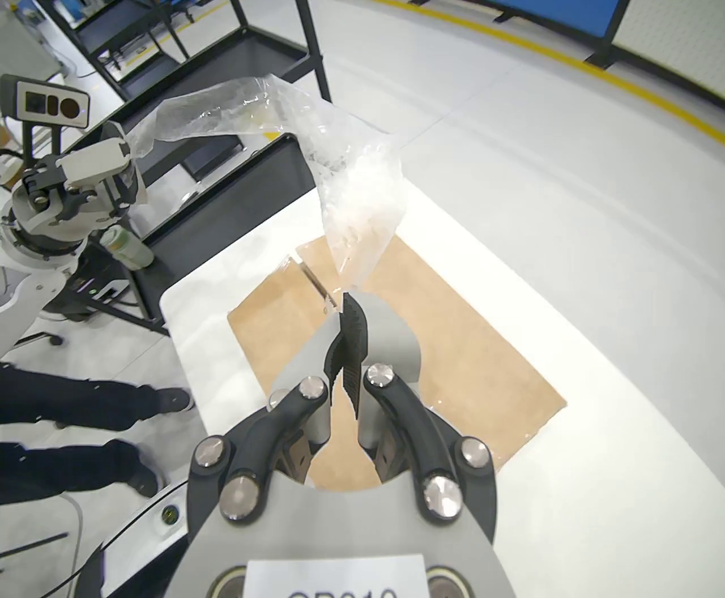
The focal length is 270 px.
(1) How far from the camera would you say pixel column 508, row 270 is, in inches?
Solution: About 18.2 in from the camera.
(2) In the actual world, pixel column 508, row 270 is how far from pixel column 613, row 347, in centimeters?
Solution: I get 80.1 cm.
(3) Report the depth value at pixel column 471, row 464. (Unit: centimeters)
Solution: The depth is 6.5 cm.
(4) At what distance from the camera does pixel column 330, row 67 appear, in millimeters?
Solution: 1786 mm or so.
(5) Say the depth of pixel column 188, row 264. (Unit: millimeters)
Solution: The depth is 872 mm.
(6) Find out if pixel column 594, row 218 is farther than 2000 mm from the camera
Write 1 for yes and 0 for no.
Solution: 0
